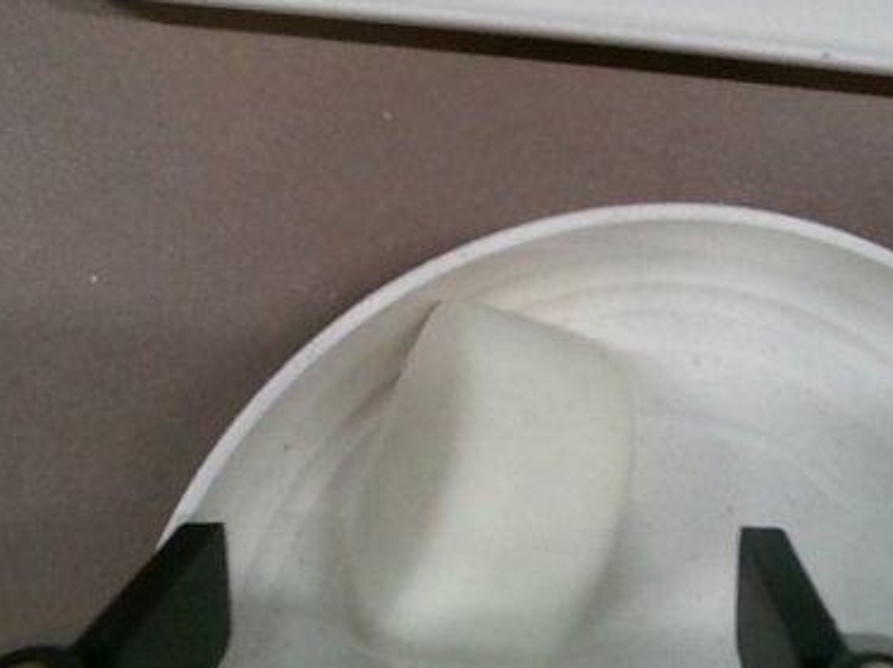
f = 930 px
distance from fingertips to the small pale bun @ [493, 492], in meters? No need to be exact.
0.03 m in a straight line.
